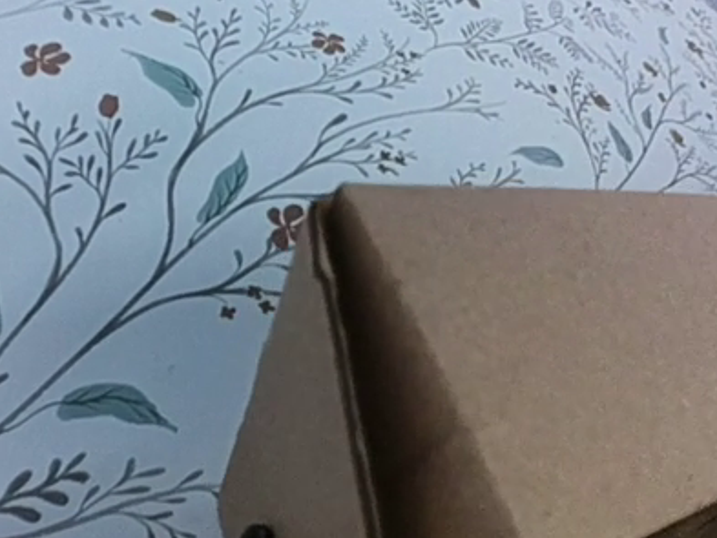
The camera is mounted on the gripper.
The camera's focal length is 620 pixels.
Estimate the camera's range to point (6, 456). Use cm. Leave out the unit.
11.7
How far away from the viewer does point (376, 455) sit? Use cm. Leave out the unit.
6.0
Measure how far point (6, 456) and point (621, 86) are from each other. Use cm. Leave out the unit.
31.6
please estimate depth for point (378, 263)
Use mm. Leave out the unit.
62
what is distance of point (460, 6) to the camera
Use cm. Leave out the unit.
27.7
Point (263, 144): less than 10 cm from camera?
No
